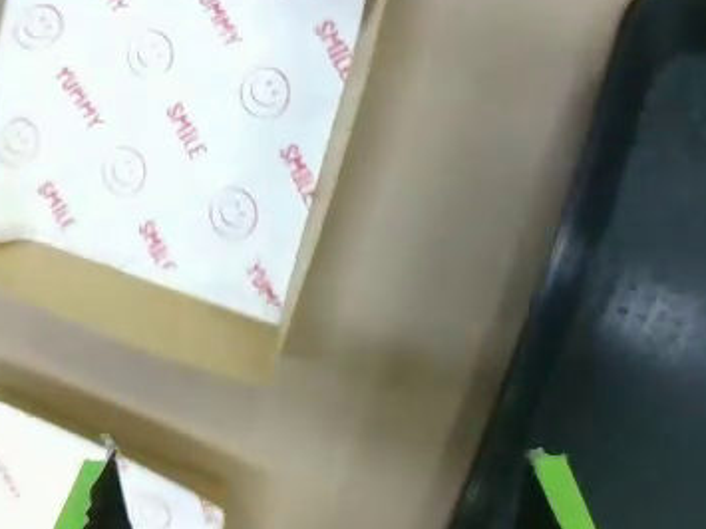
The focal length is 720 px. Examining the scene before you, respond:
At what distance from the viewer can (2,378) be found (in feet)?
0.922

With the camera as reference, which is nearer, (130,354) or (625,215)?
(625,215)

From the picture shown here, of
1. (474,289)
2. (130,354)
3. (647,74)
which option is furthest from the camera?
(130,354)

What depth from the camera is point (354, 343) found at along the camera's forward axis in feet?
0.826

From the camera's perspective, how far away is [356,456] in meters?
0.257

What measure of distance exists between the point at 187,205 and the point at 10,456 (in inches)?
4.98

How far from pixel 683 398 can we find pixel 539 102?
111 mm

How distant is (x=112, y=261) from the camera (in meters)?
0.264

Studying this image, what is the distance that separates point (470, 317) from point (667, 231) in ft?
0.239

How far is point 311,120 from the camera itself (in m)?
0.244

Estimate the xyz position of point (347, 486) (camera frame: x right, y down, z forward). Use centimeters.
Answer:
(-0.2, 8.2, 25.9)

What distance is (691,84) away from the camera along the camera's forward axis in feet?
0.711

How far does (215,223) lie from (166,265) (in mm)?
26

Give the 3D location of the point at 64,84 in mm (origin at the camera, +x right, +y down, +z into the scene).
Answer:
(-106, -67, 247)

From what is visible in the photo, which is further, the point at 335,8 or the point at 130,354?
the point at 130,354

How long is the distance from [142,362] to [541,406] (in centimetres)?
14.9

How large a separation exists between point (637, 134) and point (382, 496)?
0.156 m

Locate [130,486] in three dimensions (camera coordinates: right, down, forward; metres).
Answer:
(-0.089, 0.089, 0.271)

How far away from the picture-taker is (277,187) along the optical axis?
249 millimetres

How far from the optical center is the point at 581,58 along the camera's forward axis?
22.7cm

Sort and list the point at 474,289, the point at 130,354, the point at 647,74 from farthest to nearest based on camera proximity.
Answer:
the point at 130,354 → the point at 474,289 → the point at 647,74

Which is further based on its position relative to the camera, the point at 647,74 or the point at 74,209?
the point at 74,209

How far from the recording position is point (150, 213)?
0.258 meters
